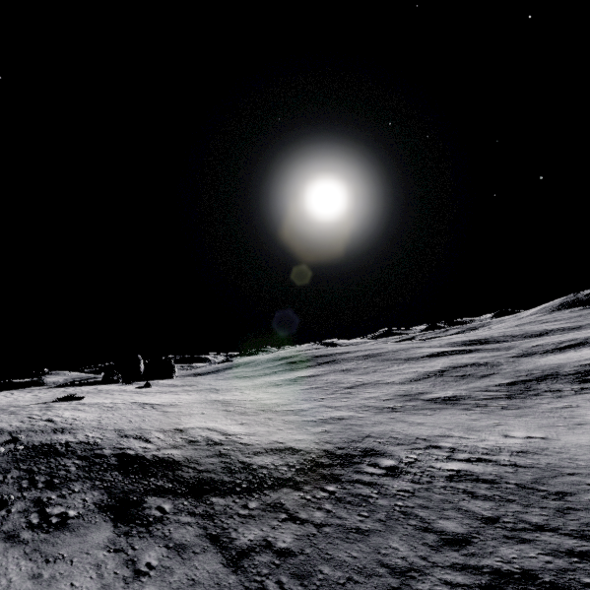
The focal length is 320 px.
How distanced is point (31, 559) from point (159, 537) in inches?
189

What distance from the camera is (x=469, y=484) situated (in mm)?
15276

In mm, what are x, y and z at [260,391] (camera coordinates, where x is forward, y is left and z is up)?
(52938, 5838, -16530)

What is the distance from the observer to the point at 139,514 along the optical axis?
15.6 meters

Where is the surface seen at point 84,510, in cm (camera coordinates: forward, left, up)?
(1585, 1067, -1100)

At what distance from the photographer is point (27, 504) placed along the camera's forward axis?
16130 mm

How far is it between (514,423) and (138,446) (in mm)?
27614

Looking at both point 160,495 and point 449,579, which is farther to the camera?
point 160,495

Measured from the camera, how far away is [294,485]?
57.2 feet

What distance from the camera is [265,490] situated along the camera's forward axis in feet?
56.4

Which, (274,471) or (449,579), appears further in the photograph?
(274,471)

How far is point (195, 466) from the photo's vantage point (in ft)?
67.5

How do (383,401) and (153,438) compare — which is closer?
(153,438)

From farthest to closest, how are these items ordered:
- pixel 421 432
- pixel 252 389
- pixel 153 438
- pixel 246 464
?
pixel 252 389
pixel 153 438
pixel 421 432
pixel 246 464

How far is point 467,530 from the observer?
479 inches

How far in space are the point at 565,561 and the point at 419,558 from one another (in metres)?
4.47

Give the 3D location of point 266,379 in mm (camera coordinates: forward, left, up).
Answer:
(72975, 6674, -20038)

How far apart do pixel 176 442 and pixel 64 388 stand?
47293 millimetres

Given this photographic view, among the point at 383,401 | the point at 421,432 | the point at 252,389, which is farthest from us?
the point at 252,389

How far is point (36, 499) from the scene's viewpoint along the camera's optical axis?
1658 cm

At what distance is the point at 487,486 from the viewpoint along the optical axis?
1489 centimetres

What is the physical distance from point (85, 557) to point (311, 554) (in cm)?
930

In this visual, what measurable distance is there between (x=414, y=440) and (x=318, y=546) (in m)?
11.8
